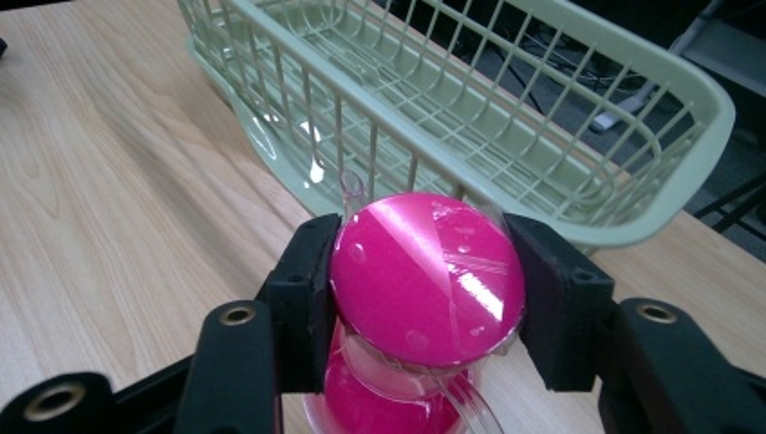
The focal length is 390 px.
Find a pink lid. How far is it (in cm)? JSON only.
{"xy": [427, 275], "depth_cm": 8.3}
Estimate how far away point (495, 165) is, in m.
0.359
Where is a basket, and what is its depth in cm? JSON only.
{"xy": [427, 94], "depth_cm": 41.2}
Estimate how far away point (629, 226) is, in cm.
16.4
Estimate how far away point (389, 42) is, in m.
0.437
